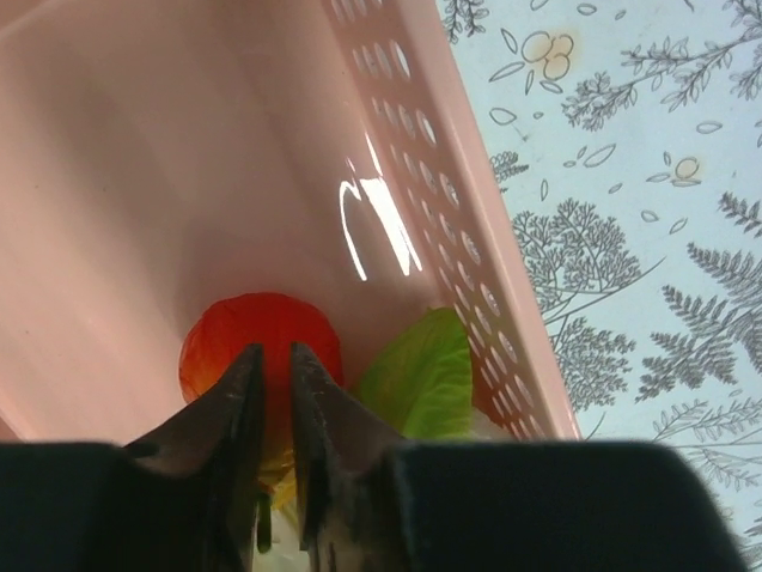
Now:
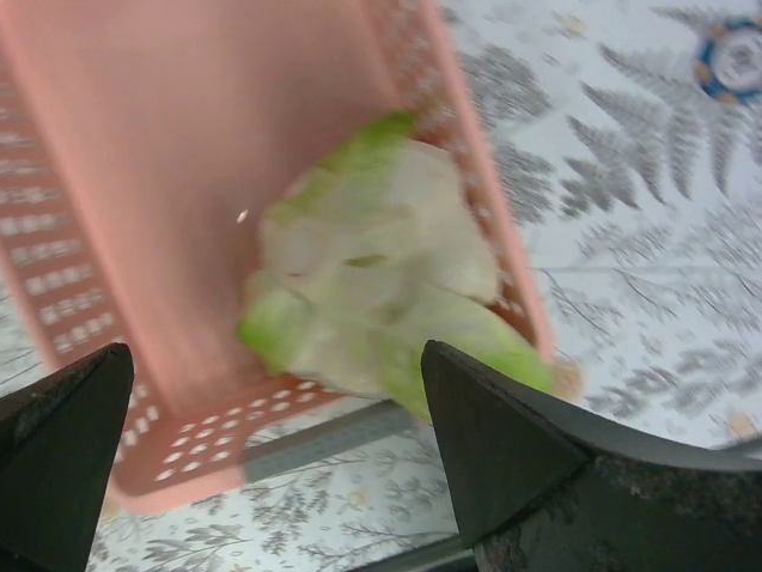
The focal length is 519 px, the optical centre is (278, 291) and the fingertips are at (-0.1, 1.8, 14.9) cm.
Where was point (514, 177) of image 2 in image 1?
[584, 358]
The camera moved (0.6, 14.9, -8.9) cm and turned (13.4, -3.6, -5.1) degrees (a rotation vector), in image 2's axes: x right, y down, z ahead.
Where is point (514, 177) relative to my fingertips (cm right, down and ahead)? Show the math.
Match in image 1: (584, 358)
Lens distortion: small
Corrected for the turn = (584, 358) rotated by (-13.4, 3.6, 5.1) degrees = (639, 526)
Parallax in y = 526 − 177 = 349 px
Pixels from centre = 526 − 291 = 235 px
Depth = (focal length × move down − pixels from centre × move ahead) / parallax = (519 × 14.9 − 235 × (-8.9)) / 349 = (7733.1 − (-2091.5)) / 349 = 9824.6 / 349 = 28.2 cm
Right of the camera = (x − centre x) × depth / focal length = (514 − 278) × 28.2 / 519 = 12.8 cm
Down from the camera = (y − centre y) × depth / focal length = (177 − 291) × 28.2 / 519 = -6.2 cm
Offset = (right, down, depth) − fingertips = (12.8, -6.2, 28.2) − (-0.1, 1.8, 14.9) = (12.9, -8.0, 13.3) cm
Between the fingers? no
